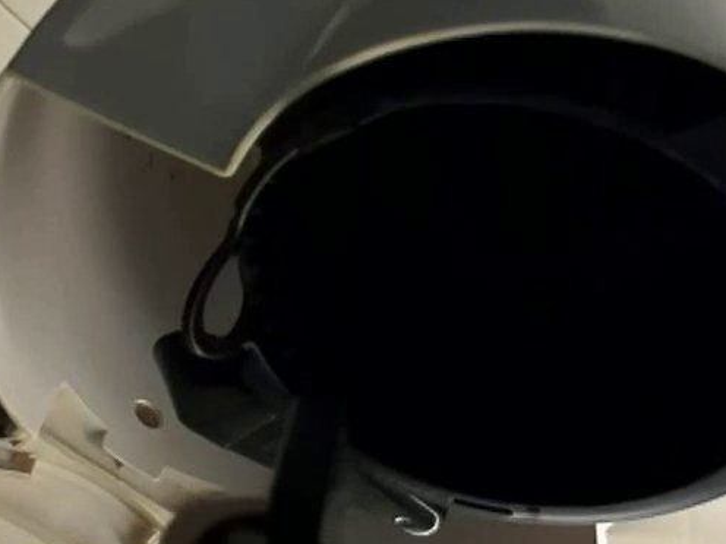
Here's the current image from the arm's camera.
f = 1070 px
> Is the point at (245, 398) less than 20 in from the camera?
Yes
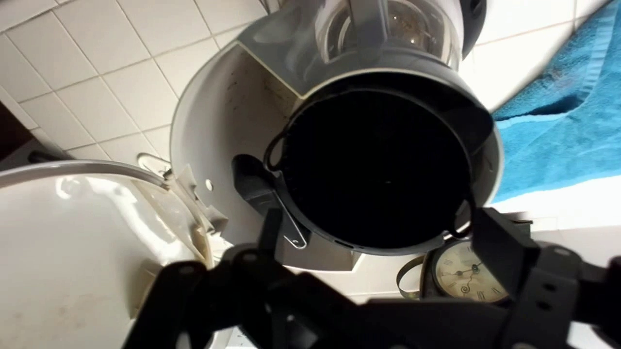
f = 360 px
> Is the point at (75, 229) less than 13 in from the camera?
Yes
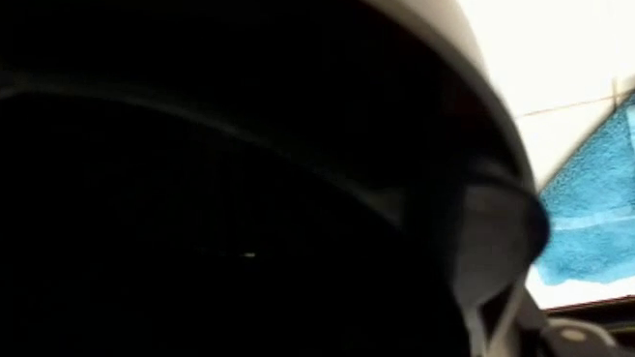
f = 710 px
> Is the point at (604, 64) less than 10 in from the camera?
No
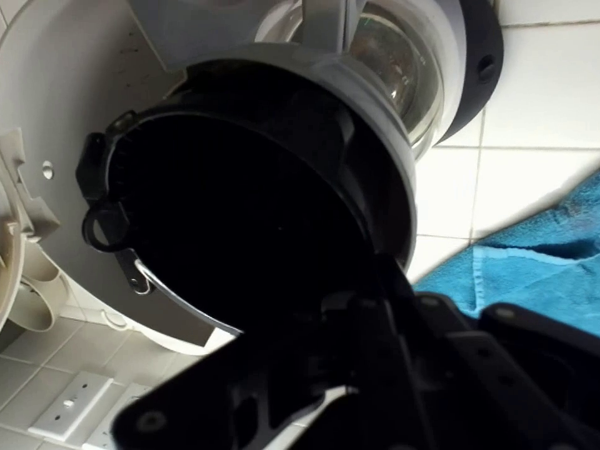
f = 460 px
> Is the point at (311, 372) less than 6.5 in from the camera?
Yes
